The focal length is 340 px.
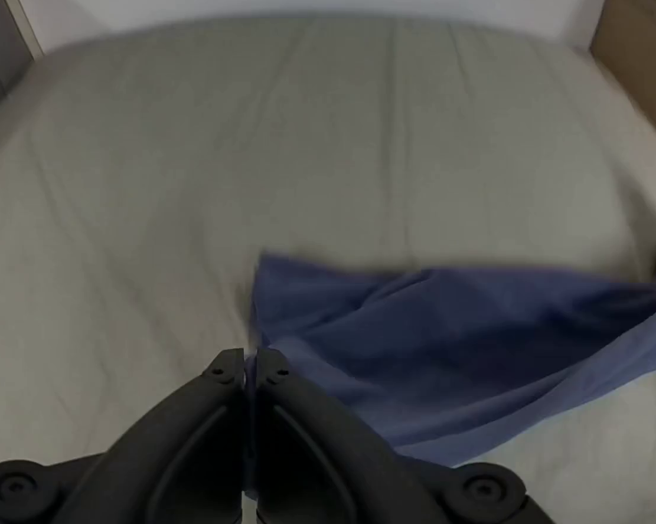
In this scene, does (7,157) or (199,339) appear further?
(7,157)

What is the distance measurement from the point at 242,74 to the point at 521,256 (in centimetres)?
39.8

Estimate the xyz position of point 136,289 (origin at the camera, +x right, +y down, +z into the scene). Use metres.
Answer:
(-0.148, 0.026, 0.234)

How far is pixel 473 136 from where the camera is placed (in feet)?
1.165

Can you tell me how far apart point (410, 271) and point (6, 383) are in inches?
13.46

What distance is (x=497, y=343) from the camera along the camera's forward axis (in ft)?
0.754

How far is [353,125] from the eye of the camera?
34.8cm

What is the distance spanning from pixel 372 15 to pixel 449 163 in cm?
42.3

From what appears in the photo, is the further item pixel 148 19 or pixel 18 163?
pixel 148 19

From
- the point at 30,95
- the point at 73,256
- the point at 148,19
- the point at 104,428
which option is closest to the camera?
the point at 104,428

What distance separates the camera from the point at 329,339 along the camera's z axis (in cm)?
21.6

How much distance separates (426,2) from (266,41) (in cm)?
39.9

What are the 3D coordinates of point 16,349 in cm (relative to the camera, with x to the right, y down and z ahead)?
(-25.0, 8.7, 19.2)

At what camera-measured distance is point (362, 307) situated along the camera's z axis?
229 mm

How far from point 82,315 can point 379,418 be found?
9.07 inches

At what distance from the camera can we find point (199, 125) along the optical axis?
33.5cm

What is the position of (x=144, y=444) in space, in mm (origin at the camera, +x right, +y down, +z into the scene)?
(-35, 40, 57)

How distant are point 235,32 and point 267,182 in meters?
0.375

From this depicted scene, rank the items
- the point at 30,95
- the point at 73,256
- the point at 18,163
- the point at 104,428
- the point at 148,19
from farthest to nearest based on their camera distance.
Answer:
the point at 148,19 > the point at 30,95 > the point at 18,163 > the point at 73,256 > the point at 104,428

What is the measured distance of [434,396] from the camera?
0.693 feet

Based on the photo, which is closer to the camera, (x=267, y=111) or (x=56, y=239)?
(x=56, y=239)

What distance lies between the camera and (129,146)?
31.3cm

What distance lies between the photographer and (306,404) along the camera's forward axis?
0.263ft
